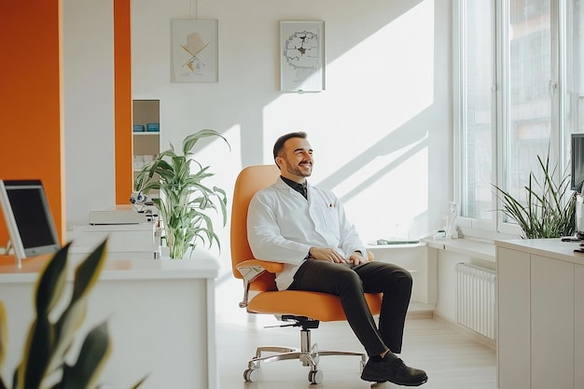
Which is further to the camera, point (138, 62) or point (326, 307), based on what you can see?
point (138, 62)

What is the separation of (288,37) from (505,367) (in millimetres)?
3028

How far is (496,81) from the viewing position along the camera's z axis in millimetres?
5059

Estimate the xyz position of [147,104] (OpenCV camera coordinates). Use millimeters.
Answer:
(-1048, -658, 5625)

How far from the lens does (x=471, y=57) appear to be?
554 cm

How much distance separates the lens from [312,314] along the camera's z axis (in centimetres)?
358

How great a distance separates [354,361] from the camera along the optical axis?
4430mm

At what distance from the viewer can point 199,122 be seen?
550 cm

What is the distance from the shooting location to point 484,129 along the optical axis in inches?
210

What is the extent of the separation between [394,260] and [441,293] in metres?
0.42

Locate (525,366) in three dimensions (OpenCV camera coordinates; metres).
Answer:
(0.98, 0.72, 3.23)

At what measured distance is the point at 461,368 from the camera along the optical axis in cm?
423

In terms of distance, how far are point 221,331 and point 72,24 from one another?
2.29m

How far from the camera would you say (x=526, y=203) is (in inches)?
185

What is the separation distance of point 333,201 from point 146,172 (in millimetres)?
1336

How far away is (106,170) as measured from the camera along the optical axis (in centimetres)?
389

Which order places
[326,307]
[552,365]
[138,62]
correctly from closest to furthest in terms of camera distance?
[552,365] → [326,307] → [138,62]

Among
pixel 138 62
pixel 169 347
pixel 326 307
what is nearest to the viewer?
pixel 169 347

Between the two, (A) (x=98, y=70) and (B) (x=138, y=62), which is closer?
(A) (x=98, y=70)

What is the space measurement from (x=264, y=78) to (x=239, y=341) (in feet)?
6.19

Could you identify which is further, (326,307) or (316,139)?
(316,139)

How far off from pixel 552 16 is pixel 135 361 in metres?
3.25

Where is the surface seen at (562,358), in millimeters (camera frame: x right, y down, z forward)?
(1034, 628, 2961)
